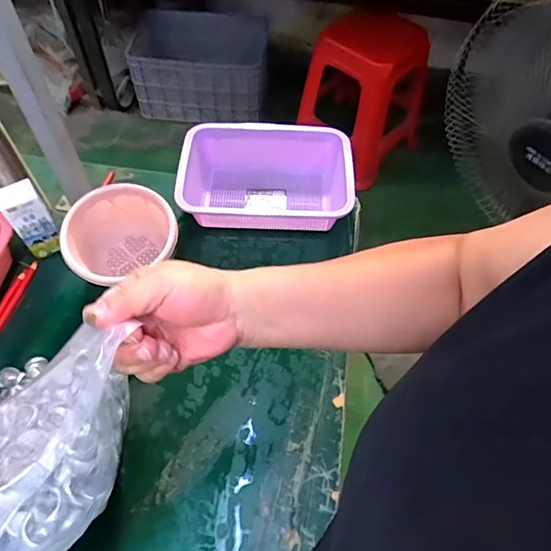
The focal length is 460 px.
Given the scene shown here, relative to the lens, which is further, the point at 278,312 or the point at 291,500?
the point at 291,500

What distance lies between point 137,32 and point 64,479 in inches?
63.56

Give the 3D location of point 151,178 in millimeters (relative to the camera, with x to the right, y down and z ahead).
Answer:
(-213, -167, 793)

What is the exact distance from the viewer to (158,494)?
1.745 feet

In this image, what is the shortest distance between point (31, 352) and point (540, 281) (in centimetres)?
62.0

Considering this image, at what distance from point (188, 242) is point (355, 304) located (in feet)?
1.370

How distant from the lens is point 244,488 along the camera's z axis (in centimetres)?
54.0

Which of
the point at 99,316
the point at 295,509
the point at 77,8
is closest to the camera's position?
the point at 99,316

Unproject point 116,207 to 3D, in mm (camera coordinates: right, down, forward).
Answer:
(-228, -98, 659)

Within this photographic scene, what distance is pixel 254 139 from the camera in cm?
75.8

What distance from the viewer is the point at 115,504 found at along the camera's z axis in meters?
0.522

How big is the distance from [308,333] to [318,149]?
488 mm

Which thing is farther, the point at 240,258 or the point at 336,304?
the point at 240,258

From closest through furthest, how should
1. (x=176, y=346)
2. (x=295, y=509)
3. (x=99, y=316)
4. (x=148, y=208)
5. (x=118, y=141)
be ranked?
(x=99, y=316) → (x=176, y=346) → (x=295, y=509) → (x=148, y=208) → (x=118, y=141)

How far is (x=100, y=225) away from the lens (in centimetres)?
66.5

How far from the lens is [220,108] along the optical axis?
5.735ft

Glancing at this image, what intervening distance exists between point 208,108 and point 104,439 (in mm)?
1564

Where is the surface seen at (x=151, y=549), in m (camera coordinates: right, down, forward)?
(-0.136, 0.302, 0.505)

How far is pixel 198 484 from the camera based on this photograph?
1.775 ft

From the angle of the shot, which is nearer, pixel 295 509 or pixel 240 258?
pixel 295 509

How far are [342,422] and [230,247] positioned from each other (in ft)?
1.015

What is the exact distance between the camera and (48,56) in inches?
69.03

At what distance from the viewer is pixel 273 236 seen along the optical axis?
72.1 centimetres
